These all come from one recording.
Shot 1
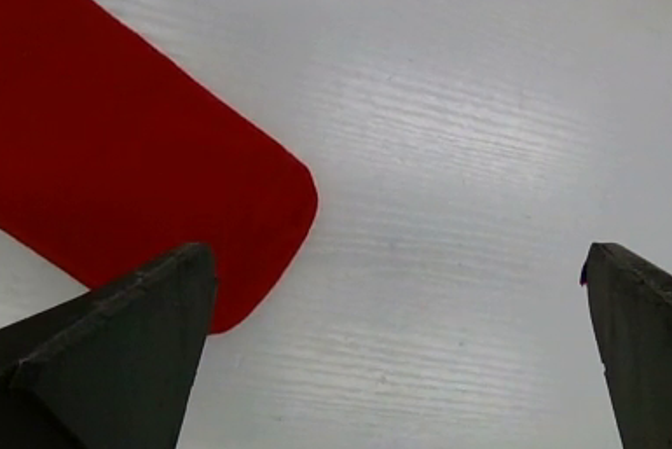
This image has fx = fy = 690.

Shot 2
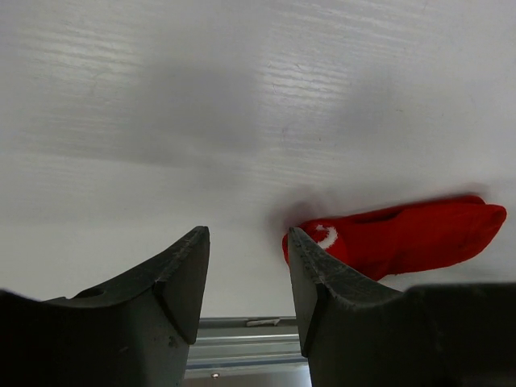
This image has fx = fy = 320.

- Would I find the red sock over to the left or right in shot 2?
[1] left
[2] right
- 2
